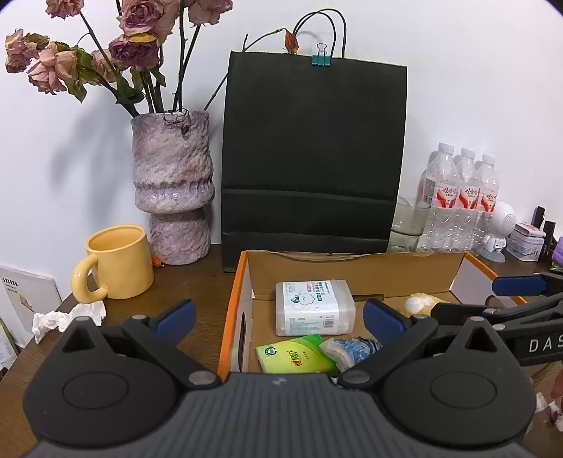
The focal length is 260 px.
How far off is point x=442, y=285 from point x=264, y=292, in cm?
Around 26.9 cm, point to point.

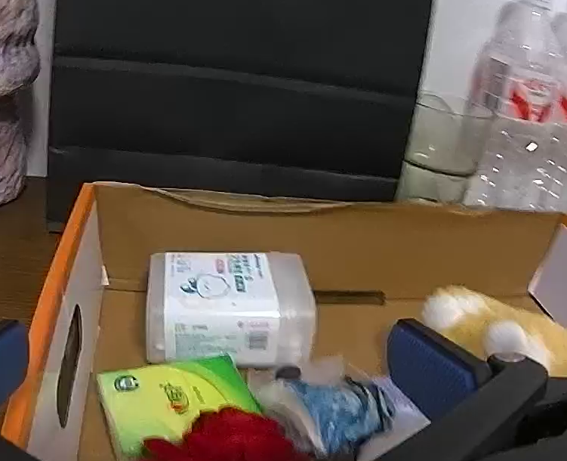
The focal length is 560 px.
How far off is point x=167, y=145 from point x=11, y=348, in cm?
Around 27.2 cm, point to point.

